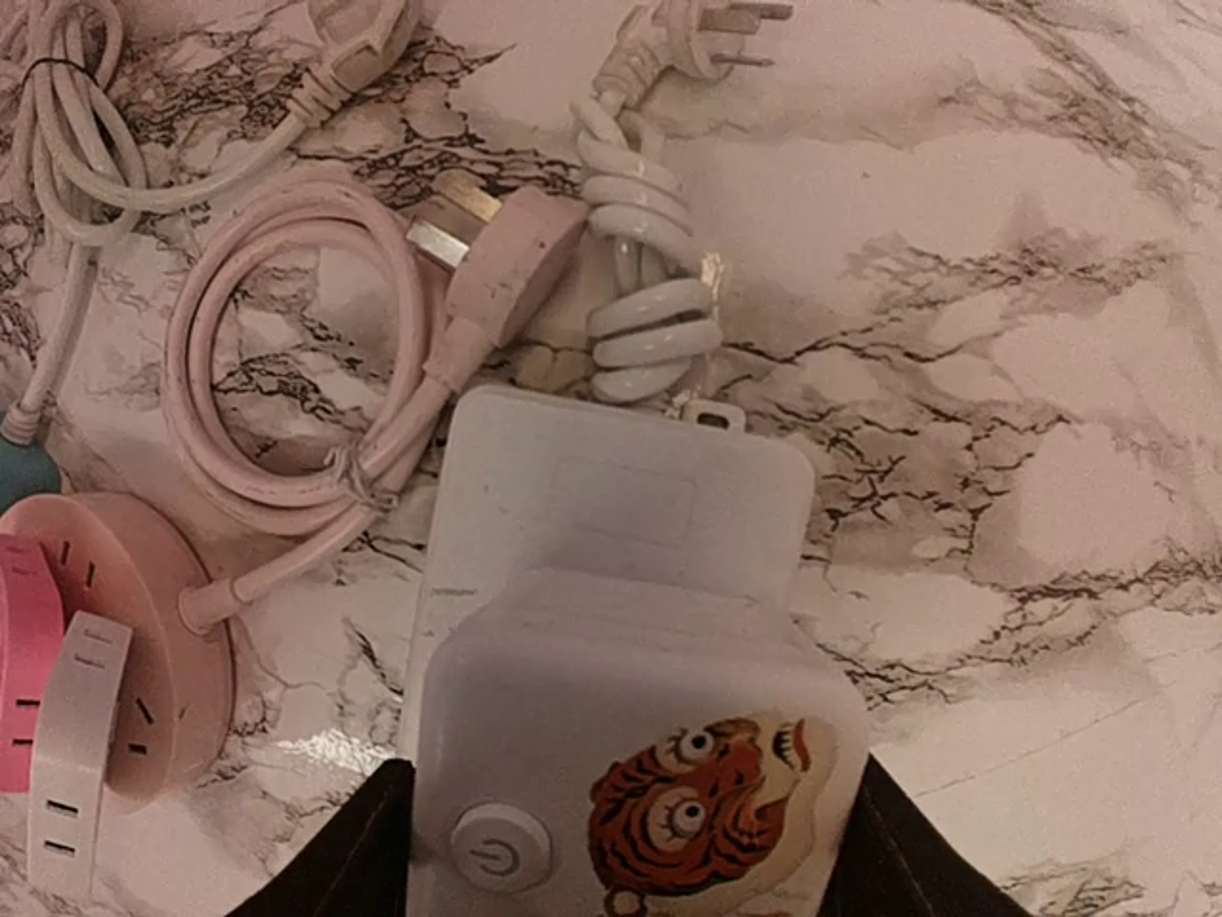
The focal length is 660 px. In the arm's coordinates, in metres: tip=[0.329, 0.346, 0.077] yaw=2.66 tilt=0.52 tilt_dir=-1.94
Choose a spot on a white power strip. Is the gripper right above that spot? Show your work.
White power strip: at (611, 497)
Where the gripper would land: (602, 787)
Error right in the picture: about 0.000 m
Error up in the picture: about 0.045 m
Picture right, in the arm's axes = (cos(yaw), sin(yaw)) = (cos(2.66), sin(2.66)) = (-0.886, 0.463)
Picture up, in the arm's axes = (-sin(yaw), cos(yaw)) = (-0.463, -0.886)
Move = error right * picture right + error up * picture up = 0.000 * (-0.886, 0.463) + 0.045 * (-0.463, -0.886) = (-0.021, -0.040) m
Target = tip + move = (0.329, 0.346) + (-0.021, -0.040) = (0.308, 0.306) m
Distance to move = sqrt((-0.021)^2 + (-0.040)^2) = 0.045 m
Lined up (within 0.02 m)? 0.045 >= 0.02, so no
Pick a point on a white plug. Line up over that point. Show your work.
White plug: at (79, 736)
Where the gripper would land: (602, 787)
Error right in the picture: about -0.106 m
Error up in the picture: about -0.005 m (as if seen from straight overhead; perspective puts the point's pixel above the landing spot)
Picture right, in the arm's axes = (cos(yaw), sin(yaw)) = (cos(2.66), sin(2.66)) = (-0.886, 0.463)
Picture up, in the arm's axes = (-sin(yaw), cos(yaw)) = (-0.463, -0.886)
Move = error right * picture right + error up * picture up = -0.106 * (-0.886, 0.463) + (-0.005) * (-0.463, -0.886) = (0.096, -0.045) m
Target = tip + move = (0.329, 0.346) + (0.096, -0.045) = (0.425, 0.301) m
Distance to move = sqrt(0.096^2 + (-0.045)^2) = 0.106 m
Lined up before moving (within 0.02 m)? 0.106 >= 0.02, so no
